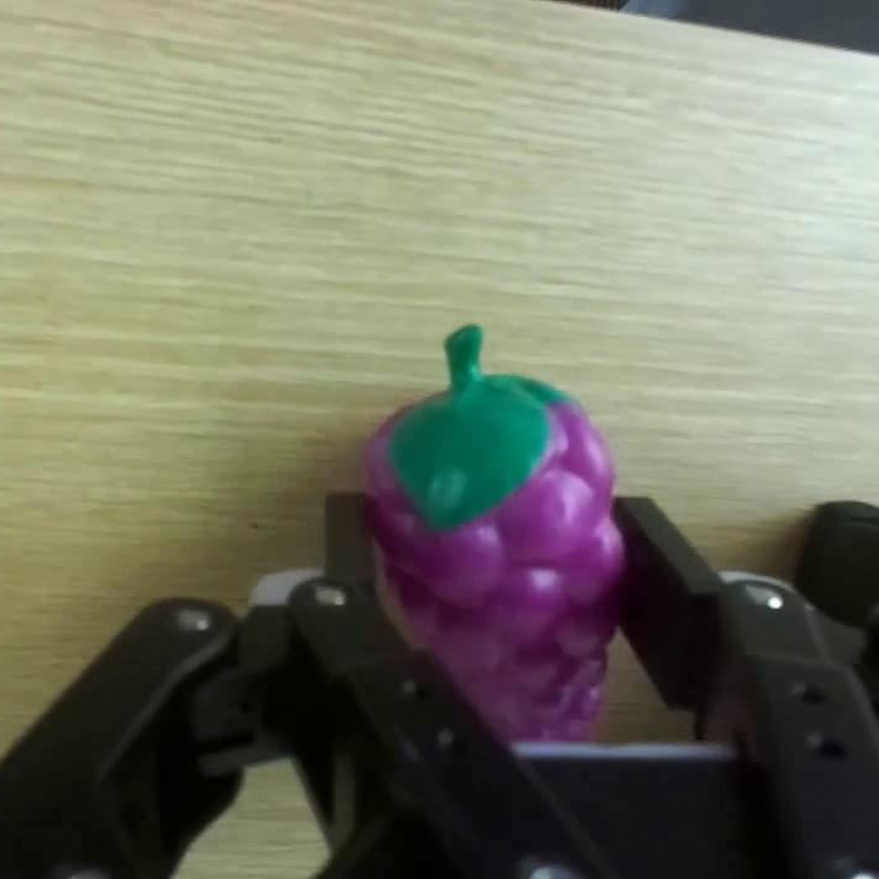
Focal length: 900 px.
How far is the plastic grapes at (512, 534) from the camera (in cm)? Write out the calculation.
Actual size ≈ 3.8 cm
Edges: (379, 555), (615, 519)
Size in pixels = √((615 − 379)² + (555 − 519)²) = 239 px
Depth = focal length × actual size ÷ size in pixels = 900 × 3.8 ÷ 239 = 14.3 cm
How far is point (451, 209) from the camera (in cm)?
17.6
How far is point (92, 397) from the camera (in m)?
0.17
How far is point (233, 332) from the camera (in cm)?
17.1
